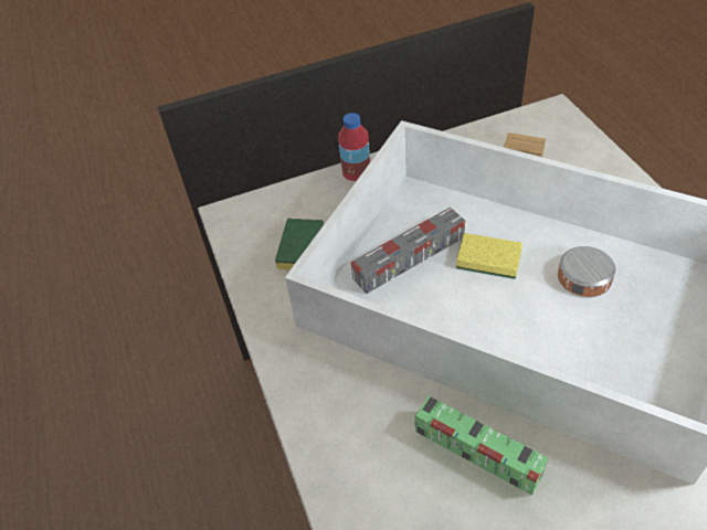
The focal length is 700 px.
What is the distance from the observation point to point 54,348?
2.03 m

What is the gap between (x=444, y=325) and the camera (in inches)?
42.79

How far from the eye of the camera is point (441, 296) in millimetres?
1124

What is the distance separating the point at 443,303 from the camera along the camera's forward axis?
1.11m

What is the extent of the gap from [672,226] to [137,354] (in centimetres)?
146.5

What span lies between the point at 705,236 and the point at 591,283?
0.20 m

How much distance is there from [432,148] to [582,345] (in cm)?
43.0

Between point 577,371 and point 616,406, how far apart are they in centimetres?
15.8

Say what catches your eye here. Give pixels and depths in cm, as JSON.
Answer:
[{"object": "box", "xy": [408, 250], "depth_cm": 113.6}, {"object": "bottle", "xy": [354, 147], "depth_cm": 126.3}, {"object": "sponge", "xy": [296, 241], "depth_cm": 119.9}]

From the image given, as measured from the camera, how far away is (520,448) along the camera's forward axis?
898 mm

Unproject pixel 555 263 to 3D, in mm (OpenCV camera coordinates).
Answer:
(333, -3, 1153)

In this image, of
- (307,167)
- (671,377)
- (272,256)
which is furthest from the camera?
(307,167)

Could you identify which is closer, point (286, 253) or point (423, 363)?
point (423, 363)

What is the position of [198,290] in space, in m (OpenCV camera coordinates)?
(-0.475, 0.079, 2.137)

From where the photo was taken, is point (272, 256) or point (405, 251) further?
point (272, 256)

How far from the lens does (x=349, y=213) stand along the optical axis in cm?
113.1

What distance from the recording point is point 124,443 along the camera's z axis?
1812 millimetres

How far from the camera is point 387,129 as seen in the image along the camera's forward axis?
1.56 m
